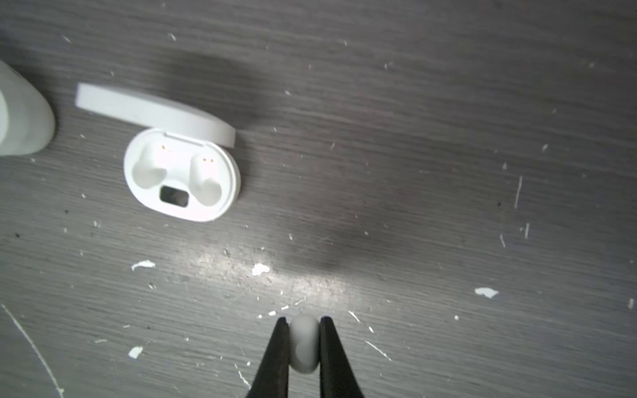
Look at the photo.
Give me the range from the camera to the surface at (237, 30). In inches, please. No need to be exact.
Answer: 5 inches
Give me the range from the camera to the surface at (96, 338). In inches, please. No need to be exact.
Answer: 6 inches
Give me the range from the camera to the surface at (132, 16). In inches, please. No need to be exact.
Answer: 5 inches
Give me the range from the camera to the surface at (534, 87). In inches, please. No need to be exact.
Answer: 5 inches
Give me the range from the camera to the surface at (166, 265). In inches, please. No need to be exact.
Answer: 6 inches
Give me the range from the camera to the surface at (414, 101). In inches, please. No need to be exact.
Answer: 5 inches
